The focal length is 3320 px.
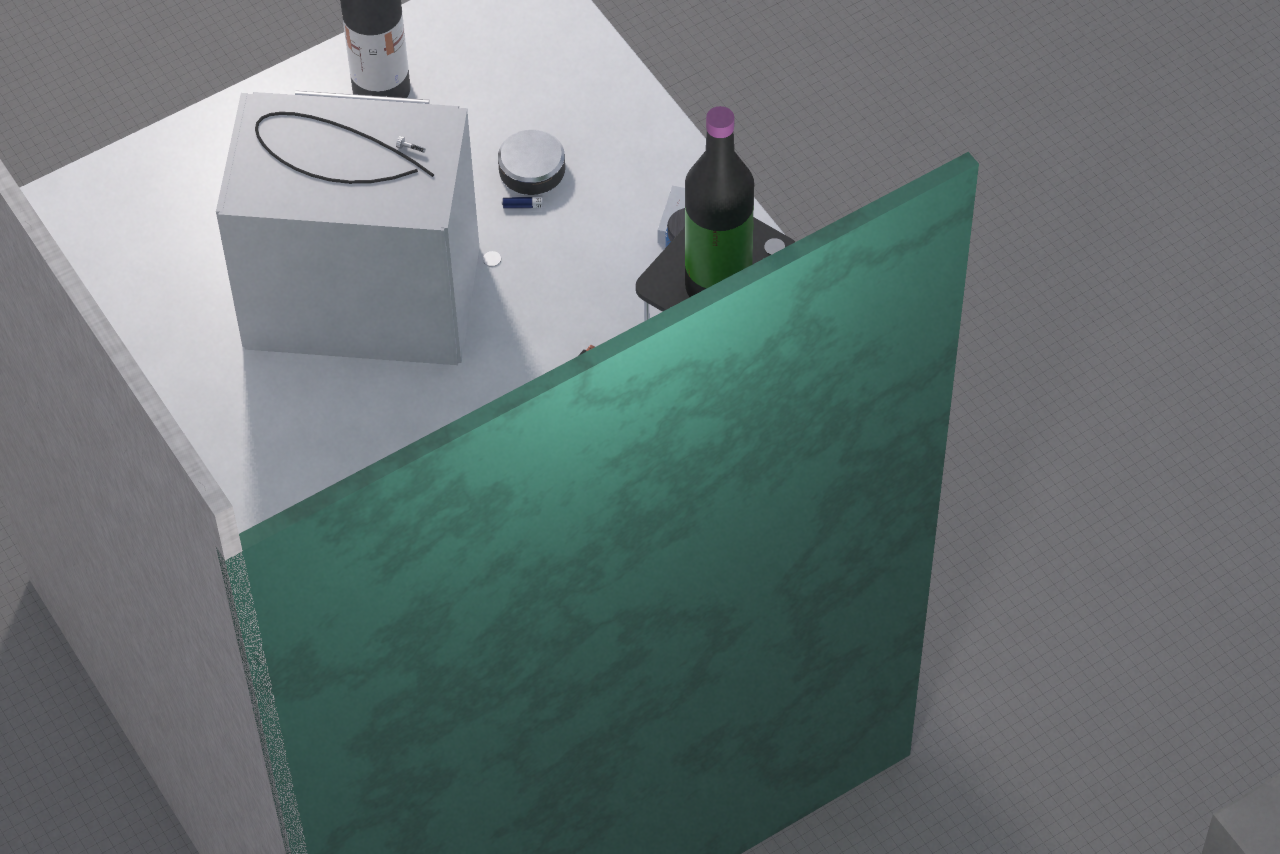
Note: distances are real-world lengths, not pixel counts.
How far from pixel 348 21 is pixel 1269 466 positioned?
5.434 ft

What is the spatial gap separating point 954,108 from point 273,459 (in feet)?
5.818

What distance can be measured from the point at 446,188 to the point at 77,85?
173.2cm

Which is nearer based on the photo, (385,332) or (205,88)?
(385,332)

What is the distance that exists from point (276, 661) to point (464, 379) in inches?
24.81

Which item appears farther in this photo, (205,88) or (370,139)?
(205,88)

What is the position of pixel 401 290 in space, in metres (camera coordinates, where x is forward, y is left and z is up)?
(3.951, 0.284, 0.163)

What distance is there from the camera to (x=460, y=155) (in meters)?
3.912

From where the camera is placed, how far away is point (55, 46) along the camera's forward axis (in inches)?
215.93

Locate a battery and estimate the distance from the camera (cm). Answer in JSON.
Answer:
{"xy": [521, 202], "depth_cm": 419.3}

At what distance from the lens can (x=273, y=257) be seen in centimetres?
392.1

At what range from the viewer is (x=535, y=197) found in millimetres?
4196

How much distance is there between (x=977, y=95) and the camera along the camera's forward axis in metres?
5.402

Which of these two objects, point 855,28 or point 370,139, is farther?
point 855,28

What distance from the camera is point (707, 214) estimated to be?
3614 millimetres

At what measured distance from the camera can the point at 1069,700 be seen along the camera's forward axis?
4.780 m

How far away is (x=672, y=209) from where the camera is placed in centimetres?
416.6

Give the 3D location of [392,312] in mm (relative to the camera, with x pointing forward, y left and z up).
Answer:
(3991, 298, 138)
